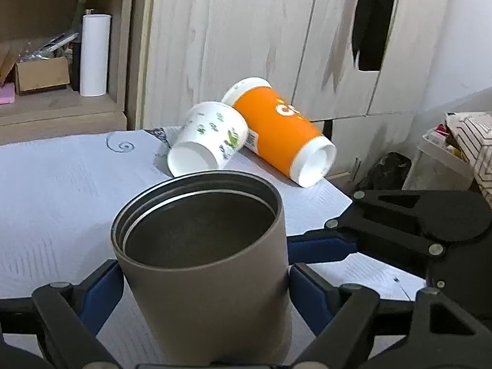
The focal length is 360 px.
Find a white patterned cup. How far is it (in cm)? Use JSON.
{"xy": [213, 133], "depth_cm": 34.4}
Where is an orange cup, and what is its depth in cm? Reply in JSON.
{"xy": [282, 137], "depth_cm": 38.0}
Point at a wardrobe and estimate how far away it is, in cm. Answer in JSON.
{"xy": [234, 1], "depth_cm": 62.8}
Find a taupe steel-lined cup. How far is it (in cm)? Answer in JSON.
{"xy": [199, 246], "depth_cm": 16.9}
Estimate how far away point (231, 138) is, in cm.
35.8
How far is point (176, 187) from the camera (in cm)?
16.4
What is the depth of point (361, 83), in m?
0.933
